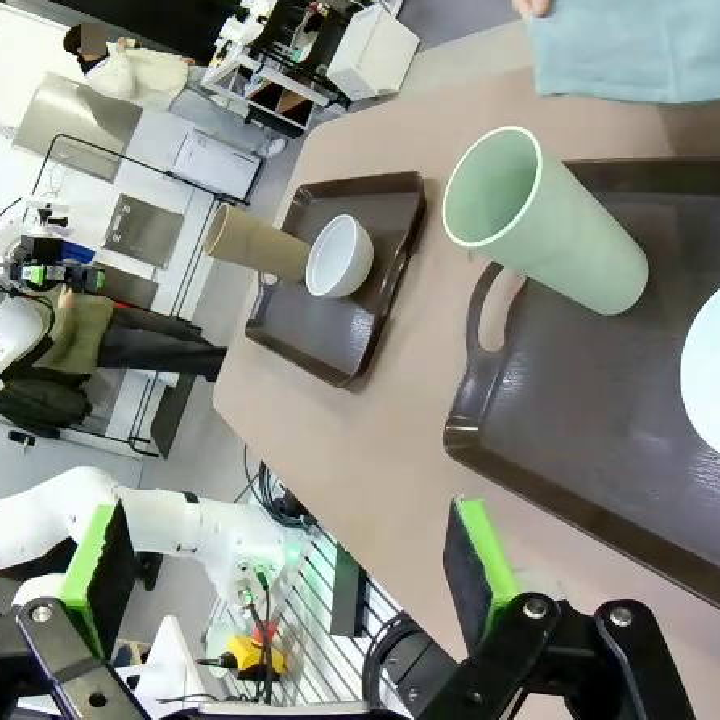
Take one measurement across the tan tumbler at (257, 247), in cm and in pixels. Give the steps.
Real size ~ 7.4 cm
Opposite edges: (251, 268), (266, 222)
Apparent size = sqrt((266 - 251)**2 + (268 - 222)**2) = 48 px
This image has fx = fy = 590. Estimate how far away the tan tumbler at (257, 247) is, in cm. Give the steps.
Depth = focal length * real size / apparent size = 590 * 7.4 / 48 = 91.0 cm
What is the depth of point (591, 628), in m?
0.088
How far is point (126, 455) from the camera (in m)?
4.906
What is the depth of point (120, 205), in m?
4.690
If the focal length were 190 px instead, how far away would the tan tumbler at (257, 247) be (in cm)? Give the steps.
Depth = focal length * real size / apparent size = 190 * 7.4 / 48 = 29.3 cm
